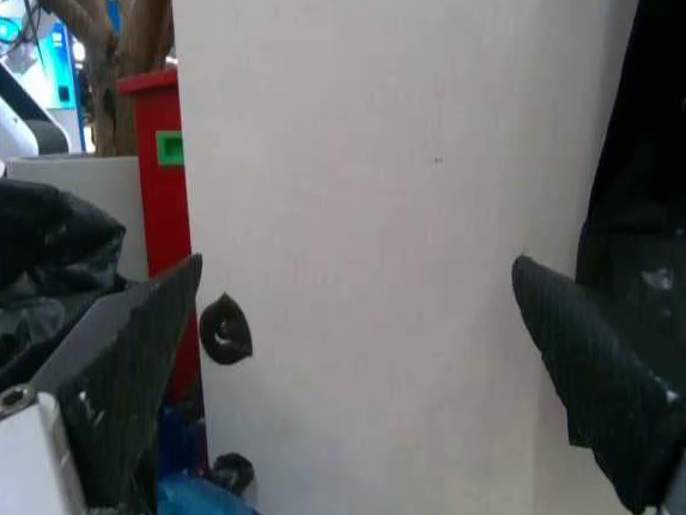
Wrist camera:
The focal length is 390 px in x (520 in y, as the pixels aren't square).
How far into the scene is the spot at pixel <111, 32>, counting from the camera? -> 79.3 cm.
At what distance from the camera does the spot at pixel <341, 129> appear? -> 39.3 cm.
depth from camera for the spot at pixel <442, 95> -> 37.2 cm.
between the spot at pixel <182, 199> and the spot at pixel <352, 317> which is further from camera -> The spot at pixel <182, 199>.
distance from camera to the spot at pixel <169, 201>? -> 61.1 cm.
